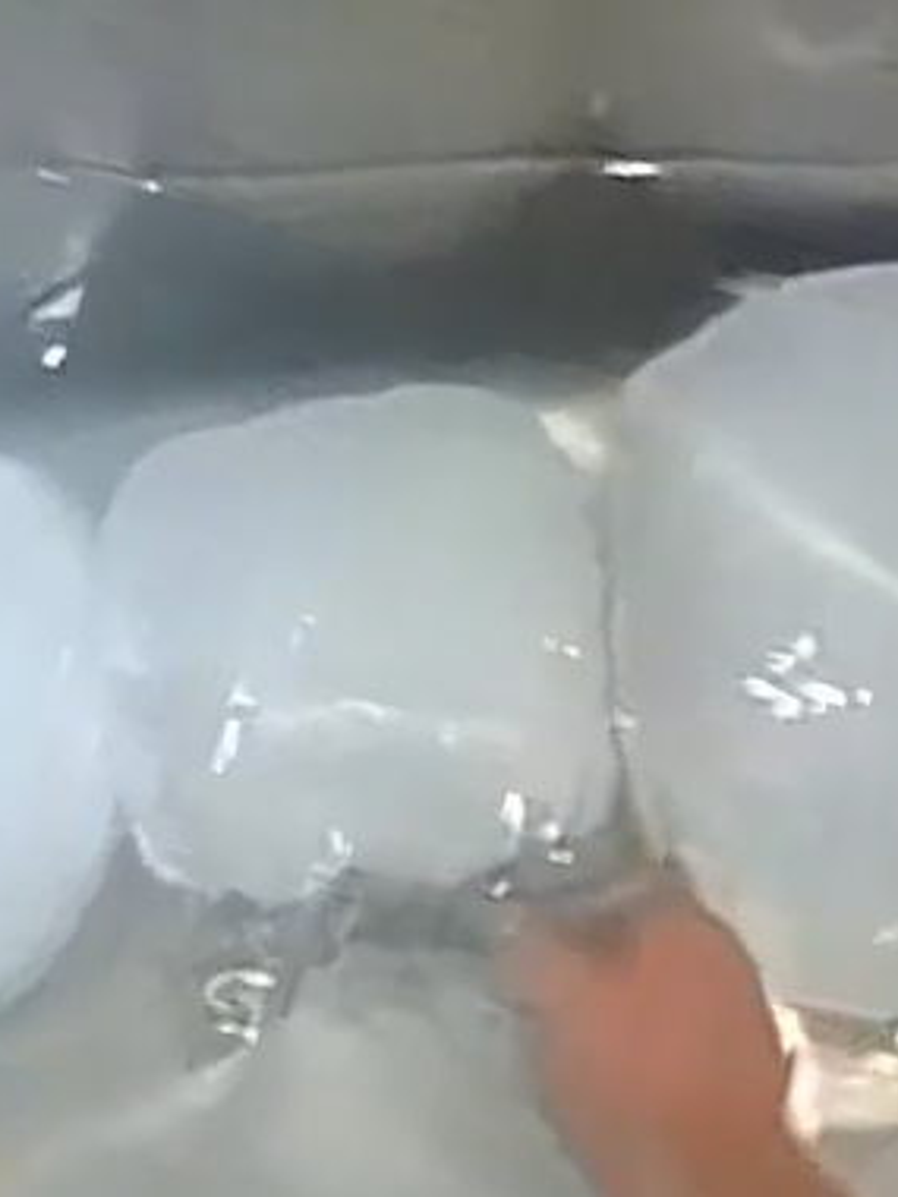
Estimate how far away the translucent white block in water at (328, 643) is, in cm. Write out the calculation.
Opposite edges: (106, 647), (607, 650)
True size ≈ 15.2 cm
Size in pixels = √((607 - 106)² + (650 - 647)²) = 501 px
Focal length ≈ 2110 px
Distance from the camera = focal length × true size / size in pixels = 2110 × 15.2 / 501 = 64.0 cm
